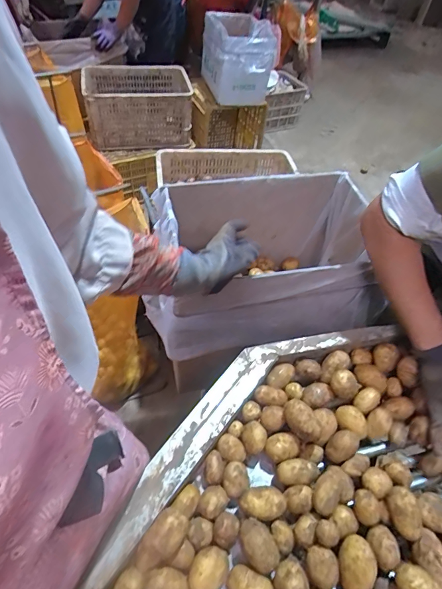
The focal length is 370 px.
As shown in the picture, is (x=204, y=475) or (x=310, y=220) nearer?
(x=204, y=475)

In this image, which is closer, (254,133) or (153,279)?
(153,279)

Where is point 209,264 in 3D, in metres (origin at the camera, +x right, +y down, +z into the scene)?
(-0.016, -0.040, 0.500)

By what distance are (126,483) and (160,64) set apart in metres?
2.16

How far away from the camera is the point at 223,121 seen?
233.2cm

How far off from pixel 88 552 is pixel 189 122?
1.94 metres

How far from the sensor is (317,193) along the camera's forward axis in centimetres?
84.1

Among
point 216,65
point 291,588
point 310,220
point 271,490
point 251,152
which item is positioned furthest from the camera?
point 216,65

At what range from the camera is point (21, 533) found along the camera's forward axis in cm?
23.4

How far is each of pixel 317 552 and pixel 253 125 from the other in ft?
6.96

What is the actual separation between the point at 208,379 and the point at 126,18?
76.06 inches

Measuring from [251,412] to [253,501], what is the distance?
0.11 meters

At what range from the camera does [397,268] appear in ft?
1.79

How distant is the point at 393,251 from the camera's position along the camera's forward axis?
534 millimetres

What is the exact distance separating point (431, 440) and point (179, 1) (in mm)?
2272

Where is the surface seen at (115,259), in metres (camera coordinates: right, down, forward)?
(-0.119, -0.039, 0.417)

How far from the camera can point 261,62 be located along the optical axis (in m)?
1.72

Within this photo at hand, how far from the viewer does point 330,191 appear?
82.8 cm

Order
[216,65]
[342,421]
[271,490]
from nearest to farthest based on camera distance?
1. [271,490]
2. [342,421]
3. [216,65]

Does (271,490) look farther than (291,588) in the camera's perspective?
Yes

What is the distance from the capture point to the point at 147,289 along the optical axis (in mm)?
476

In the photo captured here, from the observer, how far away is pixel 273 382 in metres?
0.58

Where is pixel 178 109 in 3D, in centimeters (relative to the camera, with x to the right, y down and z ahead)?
(-22.4, -97.2, 193.3)
